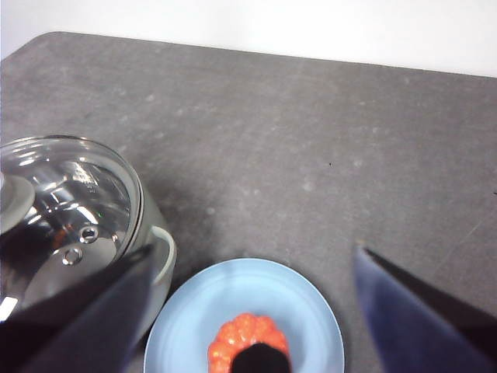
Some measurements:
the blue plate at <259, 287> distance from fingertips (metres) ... 0.292
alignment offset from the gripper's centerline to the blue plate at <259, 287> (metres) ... right: 0.006 / down: 0.187
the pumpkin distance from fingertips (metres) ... 0.225
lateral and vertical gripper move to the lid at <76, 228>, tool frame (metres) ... left: 0.222 / down: 0.137
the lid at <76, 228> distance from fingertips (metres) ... 0.380
